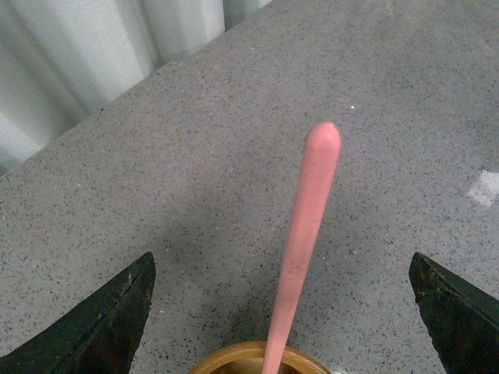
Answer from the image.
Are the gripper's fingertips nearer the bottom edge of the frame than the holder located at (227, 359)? No.
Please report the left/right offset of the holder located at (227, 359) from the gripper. Around 17 millimetres to the left.
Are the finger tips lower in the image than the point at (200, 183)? Yes.
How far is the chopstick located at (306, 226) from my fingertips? Looks like 24 millimetres.
